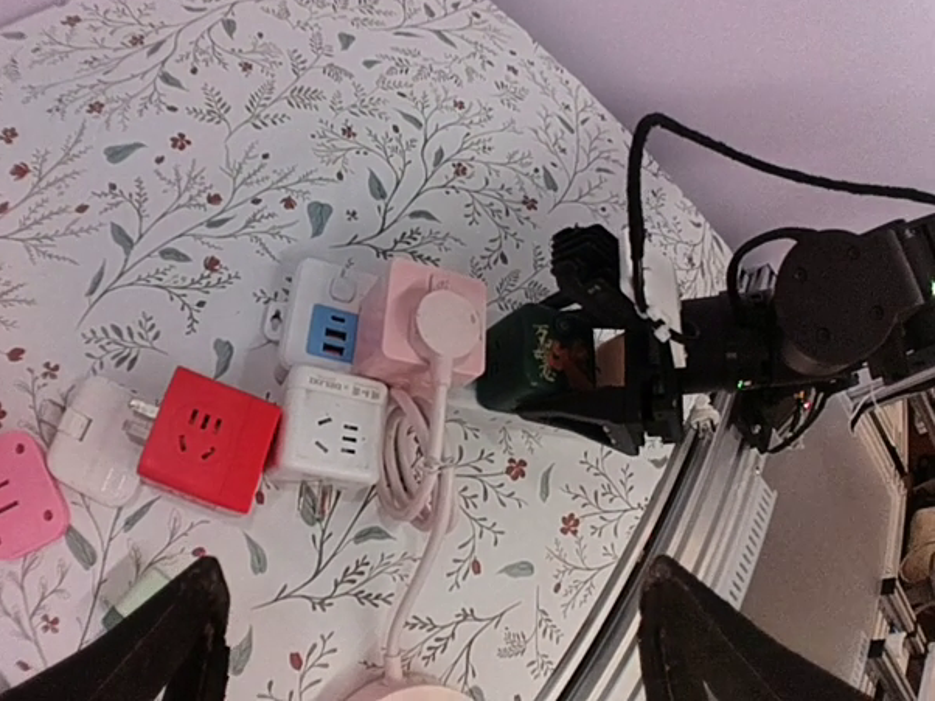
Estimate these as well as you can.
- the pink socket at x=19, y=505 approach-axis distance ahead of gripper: 9 cm.
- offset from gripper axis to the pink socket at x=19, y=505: Left: 22 cm, down: 9 cm.
